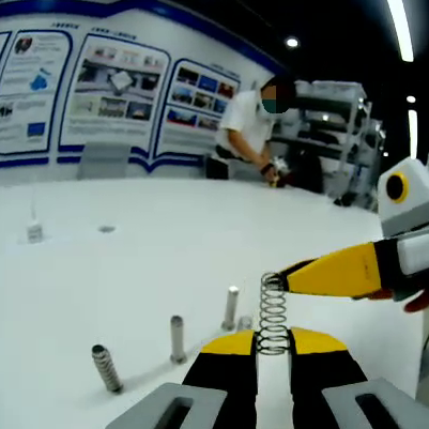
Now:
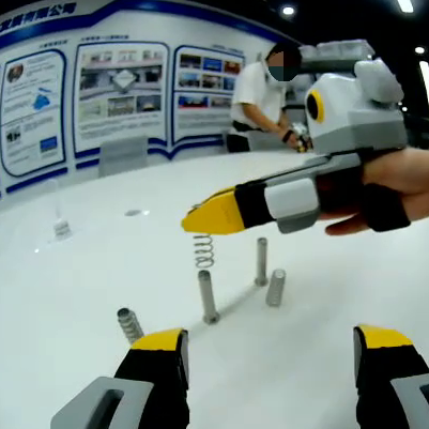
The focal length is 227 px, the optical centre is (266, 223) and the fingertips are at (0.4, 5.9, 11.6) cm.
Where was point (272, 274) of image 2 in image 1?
[239, 320]
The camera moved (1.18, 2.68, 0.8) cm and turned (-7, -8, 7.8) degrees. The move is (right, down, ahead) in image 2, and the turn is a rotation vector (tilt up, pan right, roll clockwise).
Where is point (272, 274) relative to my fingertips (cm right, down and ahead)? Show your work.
Same point in image 1: (239, 320)
Lens distortion: too large to triangulate
Depth ≈ 26.9 cm
Right of the camera = (x - centre x) * depth / focal length = (272 - 266) * 26.9 / 227 = 0.7 cm
Down from the camera = (y - centre y) * depth / focal length = (274 - 223) * 26.9 / 227 = 6.0 cm
From the fingertips = (right, down, depth) - fingertips = (0.7, 6.0, 26.9) - (0.4, 5.9, 11.6) = (0.3, 0.1, 15.3) cm
Between the fingers? no
